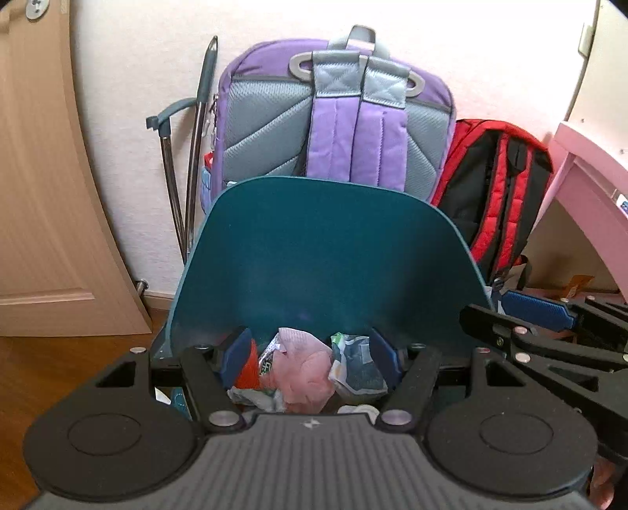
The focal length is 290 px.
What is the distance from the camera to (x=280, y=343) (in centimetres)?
39.4

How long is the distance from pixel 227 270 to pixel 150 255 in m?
0.56

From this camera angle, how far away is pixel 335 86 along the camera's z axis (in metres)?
0.27

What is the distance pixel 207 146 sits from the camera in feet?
1.50

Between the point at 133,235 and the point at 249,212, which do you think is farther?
the point at 133,235

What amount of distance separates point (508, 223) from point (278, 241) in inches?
17.88

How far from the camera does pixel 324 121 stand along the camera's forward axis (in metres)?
0.29

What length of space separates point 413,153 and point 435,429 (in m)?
0.34

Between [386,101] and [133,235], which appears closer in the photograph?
[386,101]

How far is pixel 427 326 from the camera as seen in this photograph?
0.28 meters

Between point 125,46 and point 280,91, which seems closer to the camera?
point 280,91

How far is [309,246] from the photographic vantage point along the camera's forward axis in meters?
0.33

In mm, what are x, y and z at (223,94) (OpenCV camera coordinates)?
(-102, -191, 288)

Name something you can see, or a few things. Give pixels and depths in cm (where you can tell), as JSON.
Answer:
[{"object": "red scrap", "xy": [249, 372]}, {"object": "pink wrapper", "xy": [306, 372], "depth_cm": 35.9}]

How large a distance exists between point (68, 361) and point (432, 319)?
1.05 m

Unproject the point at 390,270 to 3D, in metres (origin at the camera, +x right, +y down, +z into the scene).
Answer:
(0.093, 0.012, 0.338)

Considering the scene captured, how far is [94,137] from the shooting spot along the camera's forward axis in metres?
0.45

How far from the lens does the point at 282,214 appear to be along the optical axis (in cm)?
29.8
